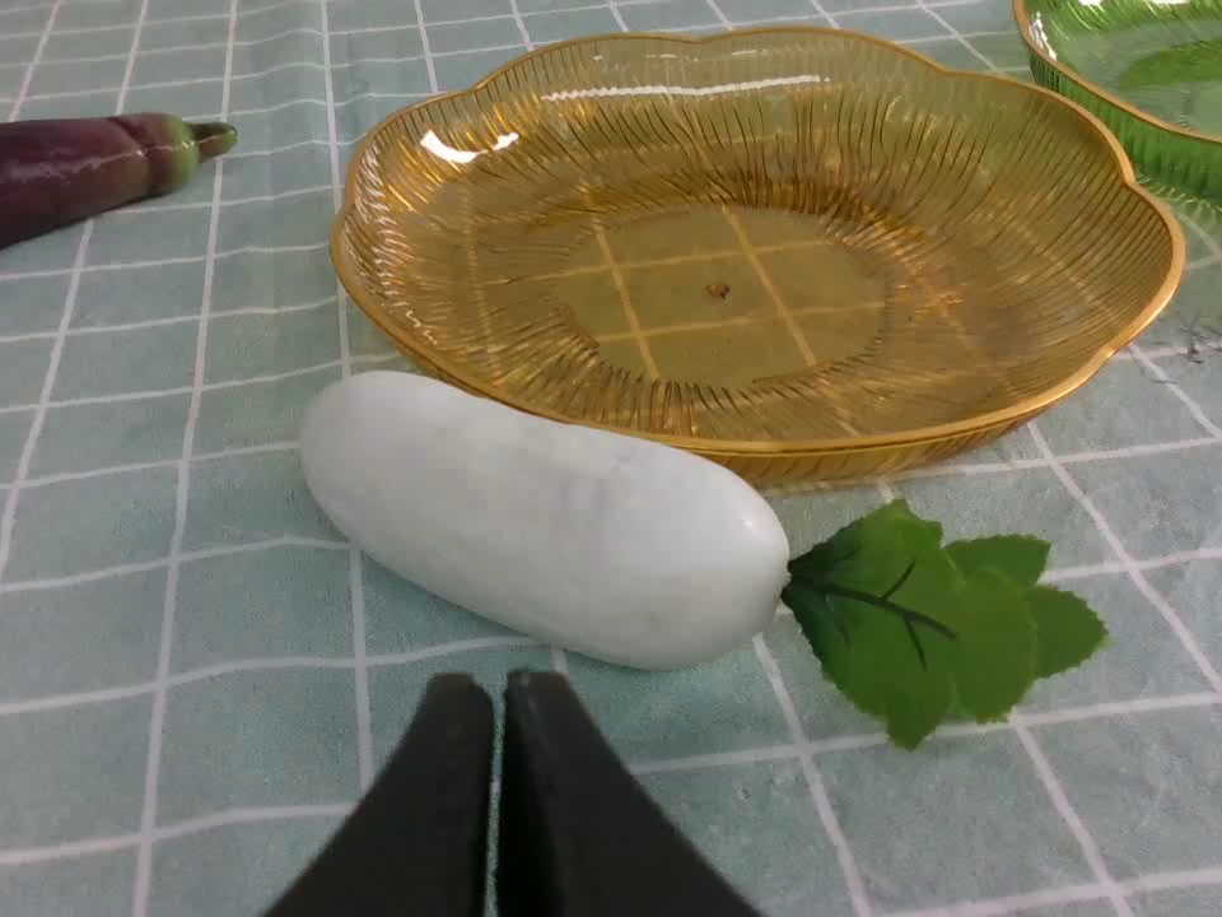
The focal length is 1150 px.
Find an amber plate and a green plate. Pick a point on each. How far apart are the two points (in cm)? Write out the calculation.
Amber plate: at (780, 250), depth ≈ 39.9 cm
Green plate: at (1165, 65), depth ≈ 48.1 cm
Difference across the image ≈ 20.4 cm
Depth difference = 48.1 − 39.9 = 8.2 cm
Straight-line distance = √(difference across the image² + depth difference²) = √(20.4² + 8.2²) = 22.0 cm
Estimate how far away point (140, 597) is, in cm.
29.7
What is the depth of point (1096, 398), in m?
0.33
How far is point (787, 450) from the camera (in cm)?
27.9
